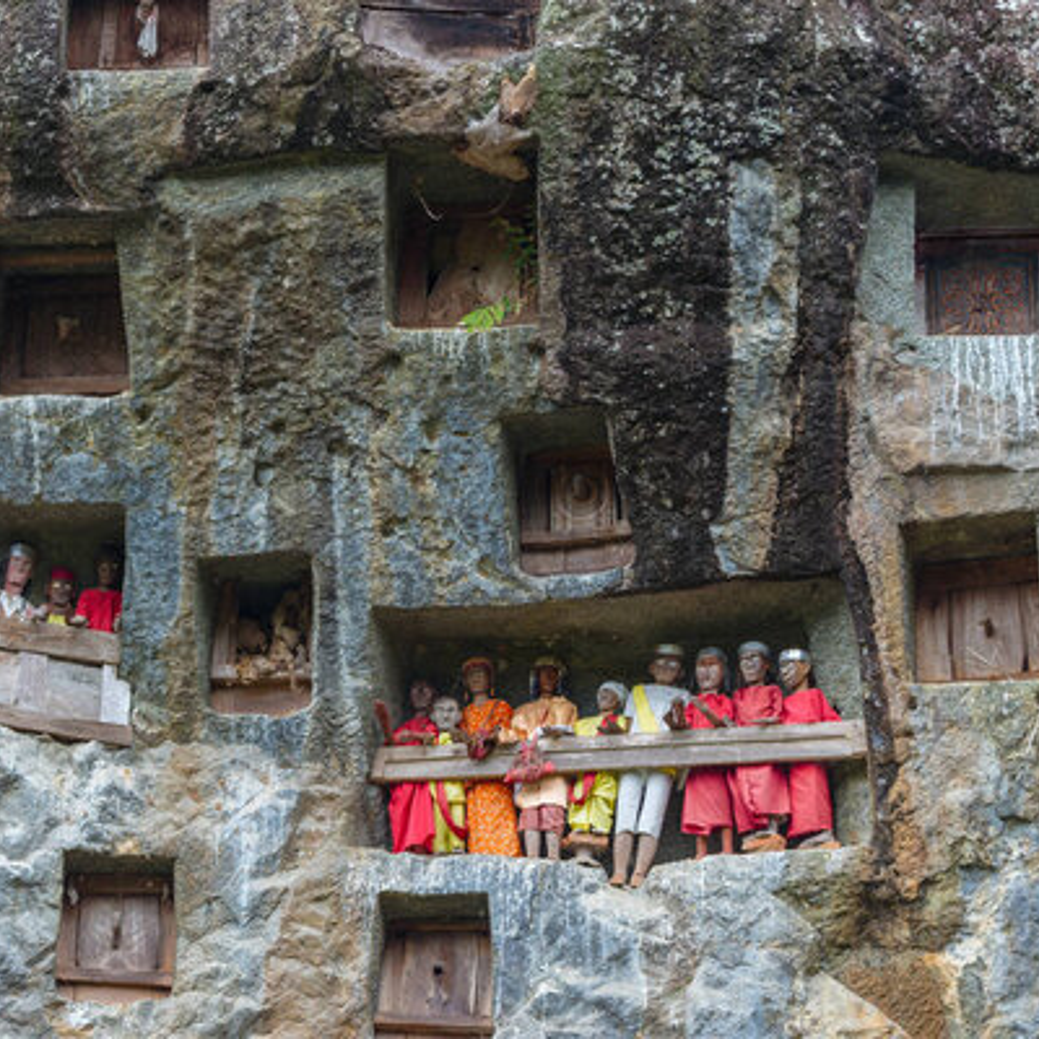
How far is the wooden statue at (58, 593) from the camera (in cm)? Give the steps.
Endpoints: (62, 567), (57, 624)
Real size ≈ 34.1 cm
Size in pixels = √((62 - 57)² + (624 - 567)²) = 57 px
Focal length ≈ 2700 px
Distance from the camera = focal length × real size / size in pixels = 2700 × 34.1 / 57 = 1615.3 cm
